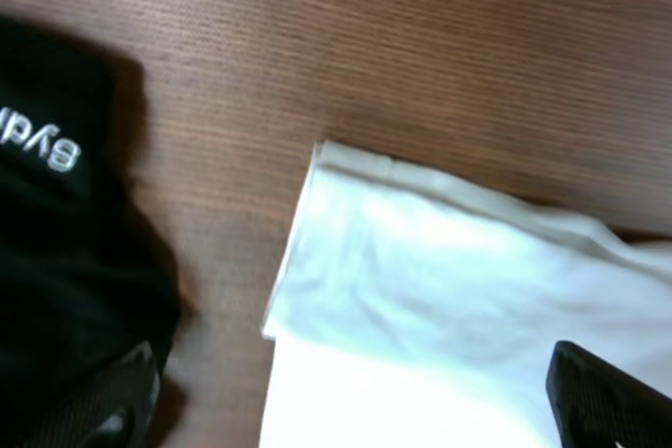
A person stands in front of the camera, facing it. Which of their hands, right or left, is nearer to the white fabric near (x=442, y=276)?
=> Left
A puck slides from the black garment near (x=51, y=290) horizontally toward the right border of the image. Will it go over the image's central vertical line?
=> Yes
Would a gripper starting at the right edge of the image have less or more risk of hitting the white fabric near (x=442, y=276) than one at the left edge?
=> More
